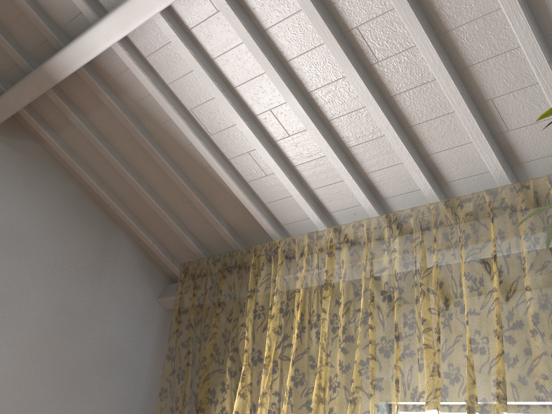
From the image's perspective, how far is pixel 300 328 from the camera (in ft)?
45.0

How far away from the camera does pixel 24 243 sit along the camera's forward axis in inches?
185

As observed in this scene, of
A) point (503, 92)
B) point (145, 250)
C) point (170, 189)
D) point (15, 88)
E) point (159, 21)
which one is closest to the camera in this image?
point (503, 92)

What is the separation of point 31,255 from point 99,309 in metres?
0.68

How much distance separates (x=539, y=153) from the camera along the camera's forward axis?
3093 millimetres

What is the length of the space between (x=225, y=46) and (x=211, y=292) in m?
12.2

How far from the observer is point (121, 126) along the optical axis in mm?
4378

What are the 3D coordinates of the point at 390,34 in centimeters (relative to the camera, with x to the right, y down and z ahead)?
(55, -84, 301)

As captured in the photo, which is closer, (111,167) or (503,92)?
(503,92)

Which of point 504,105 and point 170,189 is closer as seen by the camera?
point 504,105

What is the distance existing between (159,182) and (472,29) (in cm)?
260

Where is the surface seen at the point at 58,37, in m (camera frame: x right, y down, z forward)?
(-1.34, -1.05, 3.95)

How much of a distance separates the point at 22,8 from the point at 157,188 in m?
1.49

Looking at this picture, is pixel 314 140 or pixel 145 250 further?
pixel 145 250

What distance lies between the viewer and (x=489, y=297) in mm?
10695

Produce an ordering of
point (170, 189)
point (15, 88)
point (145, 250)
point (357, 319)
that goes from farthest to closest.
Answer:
point (357, 319), point (145, 250), point (170, 189), point (15, 88)

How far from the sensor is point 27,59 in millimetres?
4249

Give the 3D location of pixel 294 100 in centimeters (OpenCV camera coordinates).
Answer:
(10, -59, 346)

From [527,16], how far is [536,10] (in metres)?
0.07

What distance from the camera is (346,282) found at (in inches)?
514

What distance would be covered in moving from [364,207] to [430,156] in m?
0.58

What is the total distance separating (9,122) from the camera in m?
4.81

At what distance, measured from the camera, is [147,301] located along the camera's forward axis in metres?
5.32
